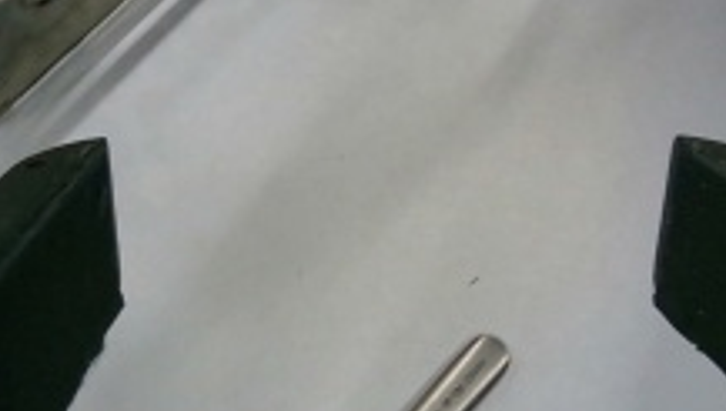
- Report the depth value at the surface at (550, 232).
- roughly 250 millimetres
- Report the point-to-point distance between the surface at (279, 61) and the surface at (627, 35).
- roughly 141 millimetres
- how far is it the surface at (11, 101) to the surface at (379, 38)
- roughly 136 millimetres
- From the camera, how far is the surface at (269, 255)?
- roughly 236 millimetres
